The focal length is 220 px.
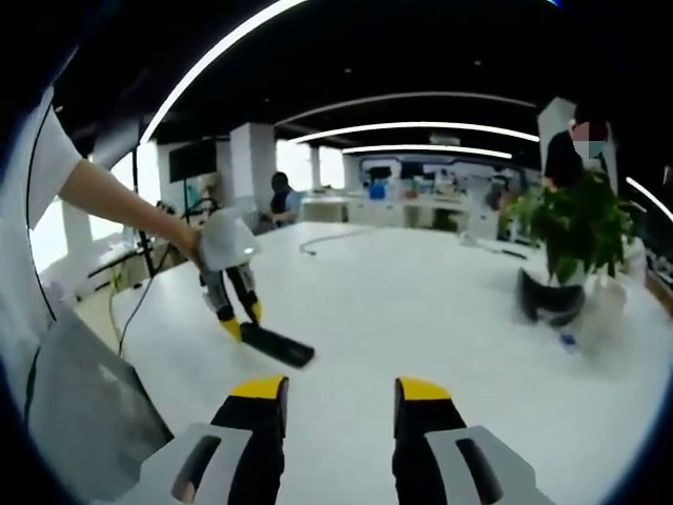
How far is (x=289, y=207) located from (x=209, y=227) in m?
2.318

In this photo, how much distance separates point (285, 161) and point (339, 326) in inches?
189.69

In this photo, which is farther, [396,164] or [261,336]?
[396,164]

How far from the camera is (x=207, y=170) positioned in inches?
60.69

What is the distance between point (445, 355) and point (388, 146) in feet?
17.866

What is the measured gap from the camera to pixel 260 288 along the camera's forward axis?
51.9 cm

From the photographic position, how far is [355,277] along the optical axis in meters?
0.559

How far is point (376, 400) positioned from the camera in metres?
0.226

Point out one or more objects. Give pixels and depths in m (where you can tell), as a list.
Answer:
- leafy potted plant (576,237)
- white table (421,305): 0.414 m
- remote control (276,344): 0.302 m
- dark headset (548,300)

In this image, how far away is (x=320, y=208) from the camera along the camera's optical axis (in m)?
3.272

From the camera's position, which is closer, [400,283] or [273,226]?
[400,283]

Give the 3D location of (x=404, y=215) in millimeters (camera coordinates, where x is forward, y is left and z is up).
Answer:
(2568, -804, 656)

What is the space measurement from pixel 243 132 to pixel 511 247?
4021 millimetres

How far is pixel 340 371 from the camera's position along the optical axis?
274 millimetres

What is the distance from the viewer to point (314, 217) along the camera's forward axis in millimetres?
3237

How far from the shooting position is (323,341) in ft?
1.100

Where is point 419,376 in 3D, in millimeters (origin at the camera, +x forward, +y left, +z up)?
(253, -106, -140)

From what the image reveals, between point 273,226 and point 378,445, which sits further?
point 273,226
